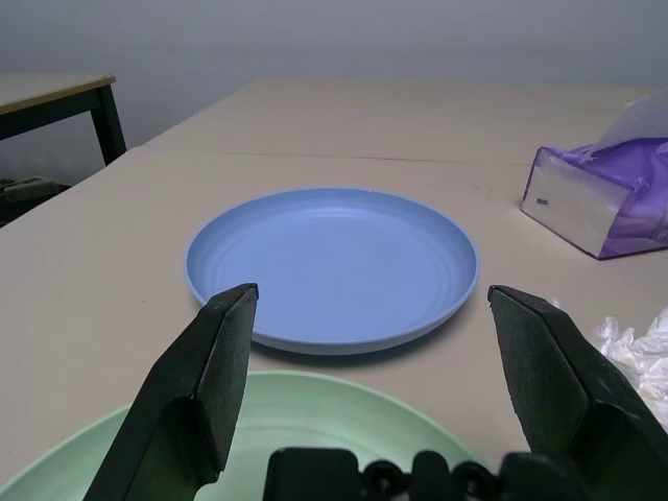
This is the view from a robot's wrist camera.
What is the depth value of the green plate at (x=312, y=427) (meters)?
0.180 meters
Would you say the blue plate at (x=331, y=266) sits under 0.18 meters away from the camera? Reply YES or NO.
NO
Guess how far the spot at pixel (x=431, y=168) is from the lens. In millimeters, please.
469 millimeters
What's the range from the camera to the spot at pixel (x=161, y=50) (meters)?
1.446 meters
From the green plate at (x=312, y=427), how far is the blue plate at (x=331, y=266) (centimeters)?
12.4 centimeters
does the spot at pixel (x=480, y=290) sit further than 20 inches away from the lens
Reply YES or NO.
NO
